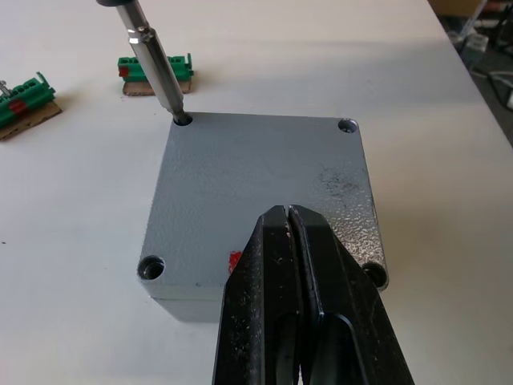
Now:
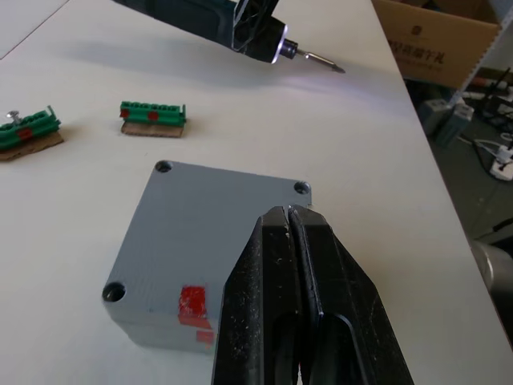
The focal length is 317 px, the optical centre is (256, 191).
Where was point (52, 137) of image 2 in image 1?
[48, 108]
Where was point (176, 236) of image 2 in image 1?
[212, 196]
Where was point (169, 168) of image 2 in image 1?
[189, 119]
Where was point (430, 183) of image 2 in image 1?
[474, 113]
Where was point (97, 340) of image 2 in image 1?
[136, 321]
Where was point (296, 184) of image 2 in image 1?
[340, 122]
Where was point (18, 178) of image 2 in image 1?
[19, 157]
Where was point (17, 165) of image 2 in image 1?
[15, 143]
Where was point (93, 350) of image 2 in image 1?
[133, 332]
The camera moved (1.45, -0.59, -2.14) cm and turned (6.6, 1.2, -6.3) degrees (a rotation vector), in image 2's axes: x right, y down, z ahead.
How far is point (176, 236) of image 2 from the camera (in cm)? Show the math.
Same point in image 1: (212, 196)
Lens distortion: small
Corrected for the turn = (212, 196) rotated by (-6.6, -1.2, 6.3) degrees = (203, 227)
Shift in x = 203 - 176 = 27 px
Pixels from centre = 203 - 256 = -53 px
Depth = (focal length * move right - pixels from centre * move ahead) / shift = (317 * 1.45 - (-53) * (-2.14)) / 27 = (459.65 - 113.42) / 27 = 346.23 / 27 = 12.8 cm
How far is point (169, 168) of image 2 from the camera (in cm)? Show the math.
Same point in image 1: (189, 119)
Lens distortion: small
Corrected for the turn = (189, 119) rotated by (-6.6, -1.2, 6.3) degrees = (190, 149)
Shift in x = 190 - 169 = 21 px
Pixels from centre = 190 - 256 = -66 px
Depth = (focal length * move right - pixels from centre * move ahead) / shift = (317 * 1.45 - (-66) * (-2.14)) / 21 = (459.65 - 141.24) / 21 = 318.41 / 21 = 15.2 cm
